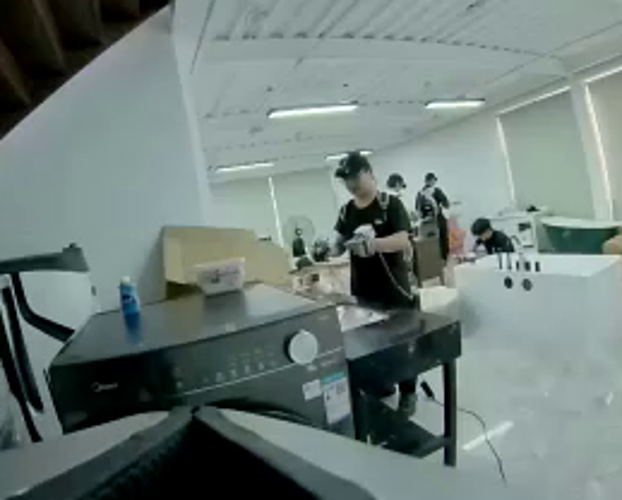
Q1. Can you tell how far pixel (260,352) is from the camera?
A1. Pixel (260,352) sits about 0.696 m away.

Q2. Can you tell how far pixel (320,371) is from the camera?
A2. Pixel (320,371) sits about 0.758 m away.

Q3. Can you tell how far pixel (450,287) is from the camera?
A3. Pixel (450,287) sits about 4.247 m away.

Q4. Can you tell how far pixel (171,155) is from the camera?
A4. Pixel (171,155) sits about 1.964 m away.

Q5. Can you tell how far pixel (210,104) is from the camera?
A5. Pixel (210,104) sits about 4.150 m away.

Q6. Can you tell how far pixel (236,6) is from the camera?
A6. Pixel (236,6) sits about 2.331 m away.

